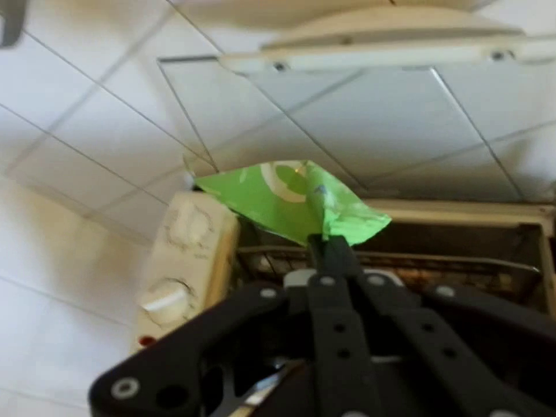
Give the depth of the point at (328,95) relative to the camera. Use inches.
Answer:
12.6 inches
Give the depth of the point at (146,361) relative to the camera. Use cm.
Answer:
9.2 centimetres
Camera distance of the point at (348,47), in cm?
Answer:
25.0 centimetres
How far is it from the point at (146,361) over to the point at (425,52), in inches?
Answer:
8.5 inches
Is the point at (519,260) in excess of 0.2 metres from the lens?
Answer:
yes
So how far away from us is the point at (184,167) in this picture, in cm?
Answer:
43.3 centimetres
